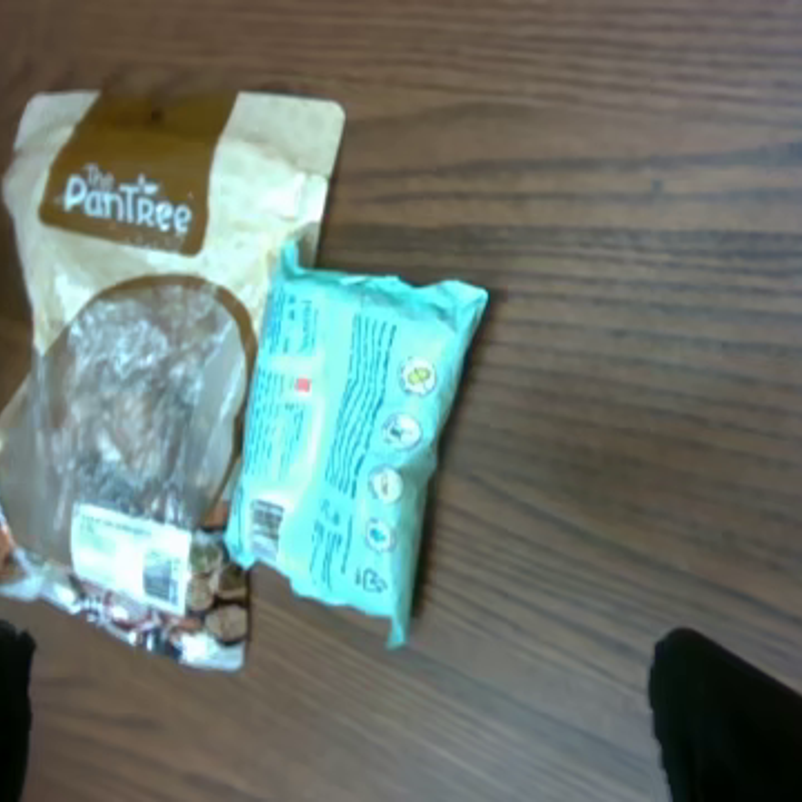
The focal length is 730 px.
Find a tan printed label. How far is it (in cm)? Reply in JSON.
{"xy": [130, 177], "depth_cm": 27.5}
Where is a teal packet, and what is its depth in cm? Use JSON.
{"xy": [368, 335], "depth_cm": 23.3}
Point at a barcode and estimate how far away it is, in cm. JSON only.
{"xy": [268, 513], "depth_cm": 26.7}
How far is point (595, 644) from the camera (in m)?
0.23
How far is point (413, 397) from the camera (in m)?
0.23
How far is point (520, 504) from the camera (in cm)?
24.2
